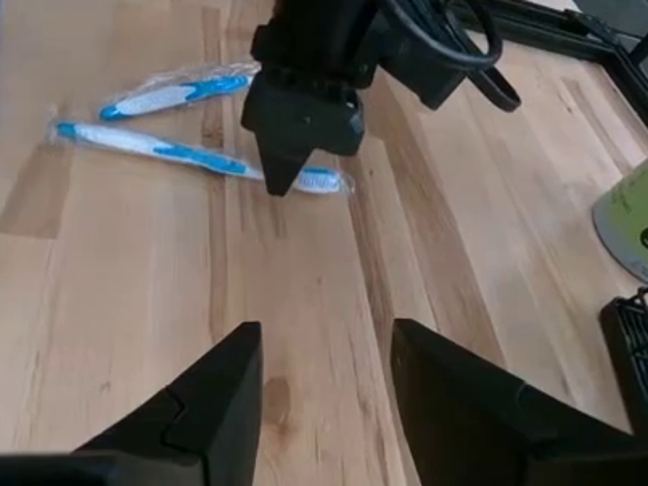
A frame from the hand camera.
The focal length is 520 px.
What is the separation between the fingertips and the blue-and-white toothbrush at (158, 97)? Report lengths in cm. roughly 29.8 cm
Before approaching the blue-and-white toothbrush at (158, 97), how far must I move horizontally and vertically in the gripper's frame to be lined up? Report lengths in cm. 10.0 cm left, 2.9 cm up
